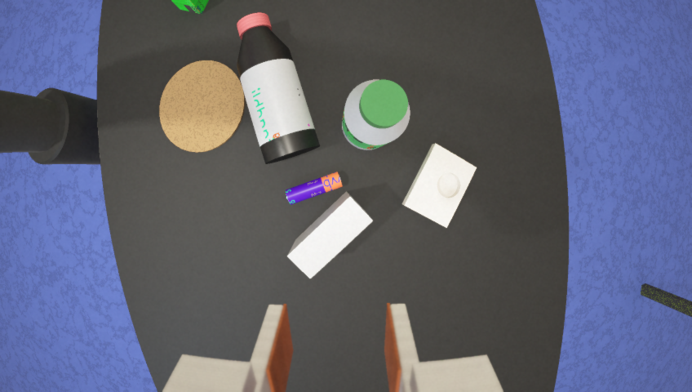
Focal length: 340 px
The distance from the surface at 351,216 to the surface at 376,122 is 77 mm.
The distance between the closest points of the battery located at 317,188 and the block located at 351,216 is 6 mm.
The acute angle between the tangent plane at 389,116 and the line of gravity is 90°.
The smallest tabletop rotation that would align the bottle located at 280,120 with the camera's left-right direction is 72°.
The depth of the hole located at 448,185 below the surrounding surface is 8 mm.
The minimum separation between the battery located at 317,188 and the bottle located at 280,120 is 26 mm.
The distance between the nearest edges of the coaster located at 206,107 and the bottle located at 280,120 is 11 mm.
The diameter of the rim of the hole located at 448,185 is 24 mm.
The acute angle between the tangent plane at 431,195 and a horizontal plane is 0°.
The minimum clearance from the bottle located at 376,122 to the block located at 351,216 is 41 mm.
